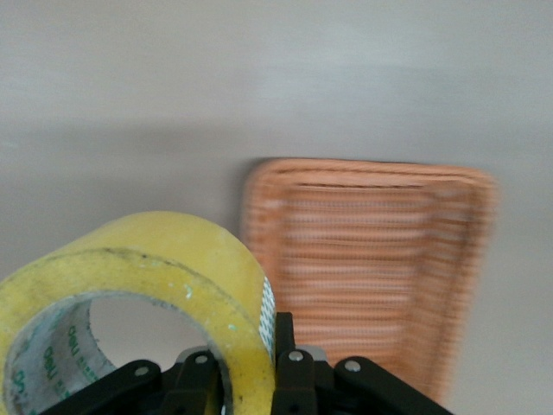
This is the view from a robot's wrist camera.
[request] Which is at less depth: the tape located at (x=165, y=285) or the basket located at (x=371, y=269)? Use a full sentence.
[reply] Between the tape located at (x=165, y=285) and the basket located at (x=371, y=269), the one that comes first in depth is the tape.
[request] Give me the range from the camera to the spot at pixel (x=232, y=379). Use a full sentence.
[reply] Seen from the camera, the spot at pixel (x=232, y=379) lies at a depth of 12 cm.
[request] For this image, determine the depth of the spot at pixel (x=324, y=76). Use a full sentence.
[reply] The estimated depth of the spot at pixel (x=324, y=76) from the camera is 34 cm.
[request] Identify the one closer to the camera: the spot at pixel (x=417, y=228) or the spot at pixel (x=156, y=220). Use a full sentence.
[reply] The spot at pixel (x=417, y=228) and the spot at pixel (x=156, y=220) differ in depth, and the closer of them is the spot at pixel (x=156, y=220).
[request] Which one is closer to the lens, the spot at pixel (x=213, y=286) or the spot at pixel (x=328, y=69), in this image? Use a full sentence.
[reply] Between the spot at pixel (x=213, y=286) and the spot at pixel (x=328, y=69), the one more in the foreground is the spot at pixel (x=213, y=286).
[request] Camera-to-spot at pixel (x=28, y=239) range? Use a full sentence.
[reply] The spot at pixel (x=28, y=239) sits 37 cm from the camera.
